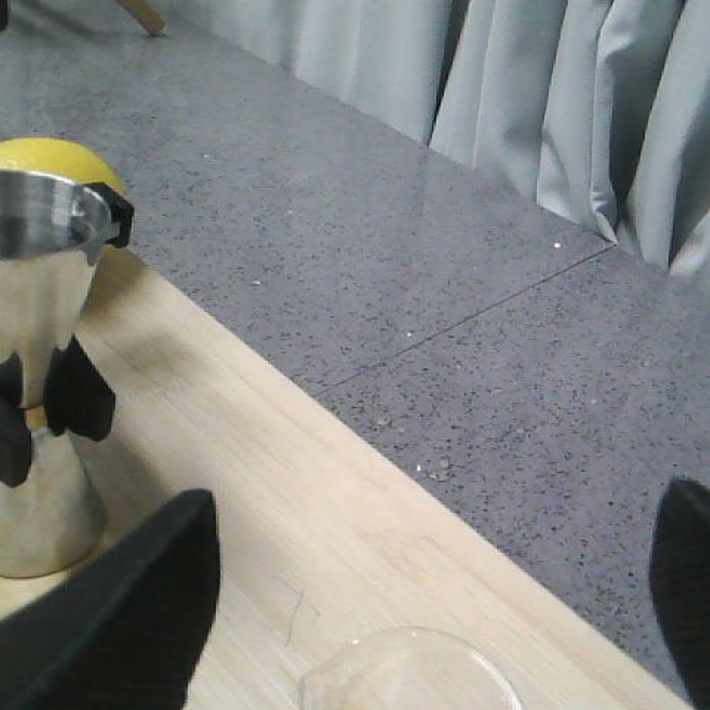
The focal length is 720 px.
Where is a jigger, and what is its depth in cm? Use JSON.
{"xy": [42, 228], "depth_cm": 19.3}
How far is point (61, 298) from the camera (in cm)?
17.8
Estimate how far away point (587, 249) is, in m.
0.546
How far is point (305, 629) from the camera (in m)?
0.229
